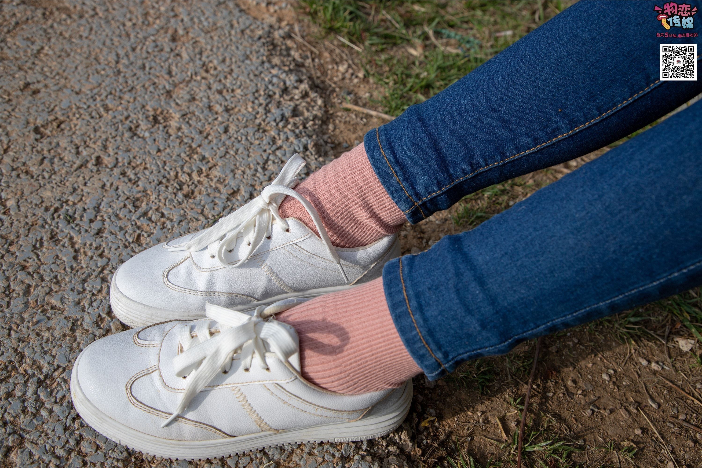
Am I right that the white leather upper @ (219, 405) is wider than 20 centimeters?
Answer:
No.
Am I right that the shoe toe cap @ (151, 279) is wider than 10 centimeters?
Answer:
No.
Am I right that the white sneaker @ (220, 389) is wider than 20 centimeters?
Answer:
No.
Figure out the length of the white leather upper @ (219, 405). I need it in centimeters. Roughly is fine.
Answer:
25 centimeters.
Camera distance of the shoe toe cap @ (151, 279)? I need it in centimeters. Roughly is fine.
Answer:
51 centimeters.
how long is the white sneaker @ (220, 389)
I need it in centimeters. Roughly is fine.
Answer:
26 centimeters.
